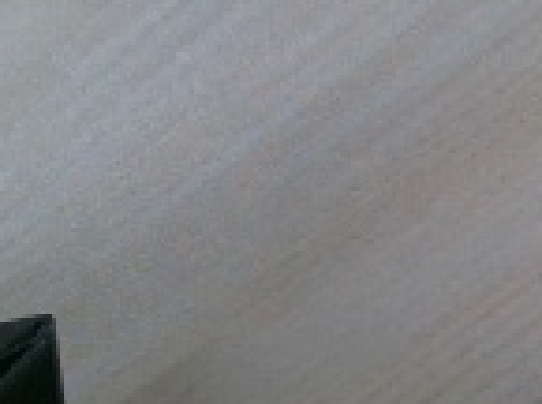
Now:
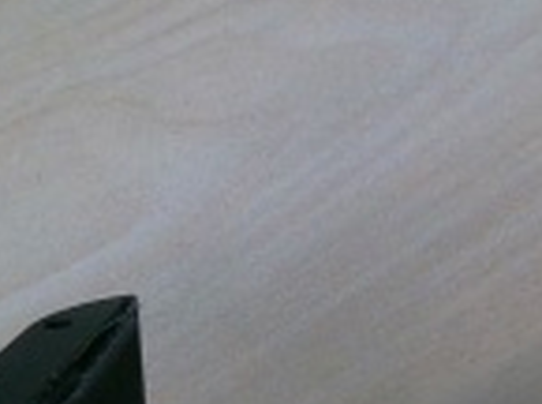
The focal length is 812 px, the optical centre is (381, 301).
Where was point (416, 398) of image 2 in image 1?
[304, 290]
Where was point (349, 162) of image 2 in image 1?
[201, 7]
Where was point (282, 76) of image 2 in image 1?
out of view
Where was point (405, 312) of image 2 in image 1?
[283, 188]
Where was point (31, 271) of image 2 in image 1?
out of view
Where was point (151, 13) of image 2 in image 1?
out of view
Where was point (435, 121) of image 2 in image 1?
out of view
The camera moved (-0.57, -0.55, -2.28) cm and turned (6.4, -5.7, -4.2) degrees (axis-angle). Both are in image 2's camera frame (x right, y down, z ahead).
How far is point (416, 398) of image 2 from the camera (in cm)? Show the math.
Match in image 1: (304, 290)
Lens distortion: small
With the camera's turn undone = (304, 290) rotated by (-6.4, 5.7, 4.2) degrees = (383, 378)
Parallax in x = 383 - 416 = -33 px
Pixels from centre = 383 - 381 = 2 px
Depth = (focal length × move right - pixels from centre × move ahead) / parallax = (812 × (-0.57) - 2 × (-2.28)) / (-33) = (-462.84 - (-4.56)) / (-33) = -458.28 / (-33) = 13.9 cm
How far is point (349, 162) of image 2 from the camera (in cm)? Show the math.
Match in image 1: (201, 7)
Lens distortion: small
With the camera's turn undone = (201, 7) rotated by (-6.4, 5.7, 4.2) degrees = (306, 101)
Parallax in y = 101 - 162 = -61 px
Pixels from centre = 101 - 301 = -200 px
Depth = (focal length × move down - pixels from centre × move ahead) / parallax = (812 × (-0.55) - (-200) × (-2.28)) / (-61) = (-446.6 - 456) / (-61) = -902.6 / (-61) = 14.8 cm
